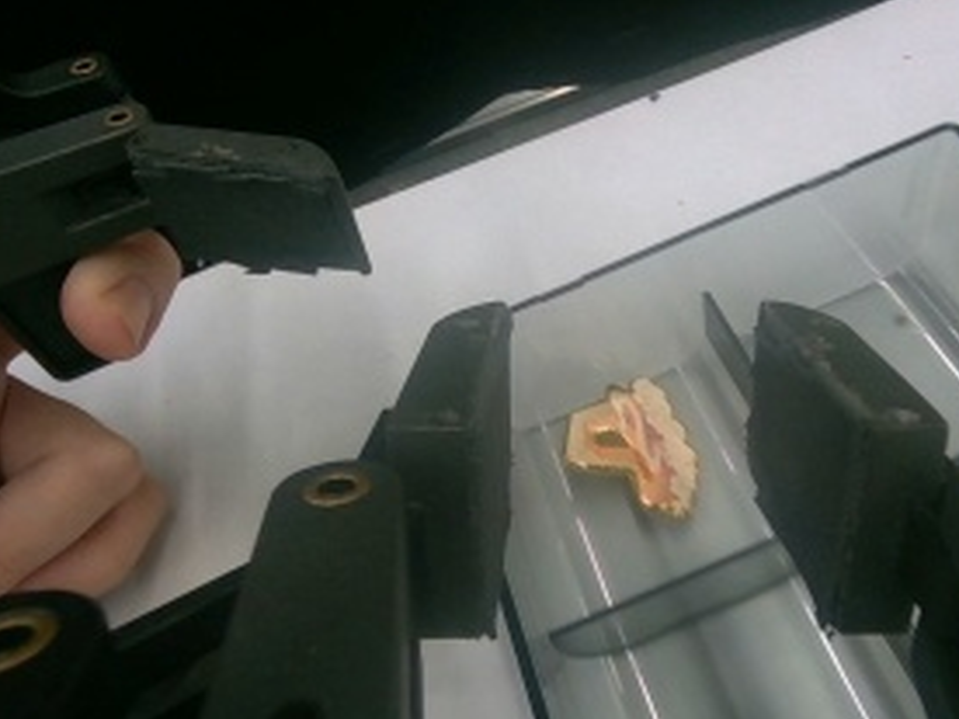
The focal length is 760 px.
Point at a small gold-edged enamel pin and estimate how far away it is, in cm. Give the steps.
Pixel: (627, 439)
Endpoints: (587, 411), (696, 473)
Size in pixels = √((696 - 587)² + (473 - 411)²) = 125 px
True size ≈ 2.9 cm
Distance = focal length · true size / size in pixels = 760 · 2.9 / 125 = 17.6 cm
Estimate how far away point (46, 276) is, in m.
0.14
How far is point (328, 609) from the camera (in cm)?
6.0
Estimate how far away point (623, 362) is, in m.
0.19
